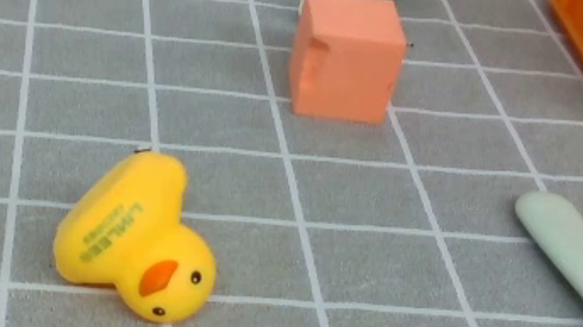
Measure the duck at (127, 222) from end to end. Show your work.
Real span ≈ 4.4 cm
Edge pixels: (80, 200), (214, 264)
Apparent span = √((214 − 80)² + (264 − 200)²) = 148 px
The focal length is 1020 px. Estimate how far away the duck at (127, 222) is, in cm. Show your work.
Distance from the camera = focal length × real span / apparent span = 1020 × 4.4 / 148 = 30.3 cm
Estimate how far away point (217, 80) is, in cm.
42.1
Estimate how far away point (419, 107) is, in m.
0.428
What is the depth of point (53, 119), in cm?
38.1
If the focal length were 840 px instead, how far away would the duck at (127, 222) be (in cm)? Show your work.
Distance from the camera = focal length × real span / apparent span = 840 × 4.4 / 148 = 25.0 cm
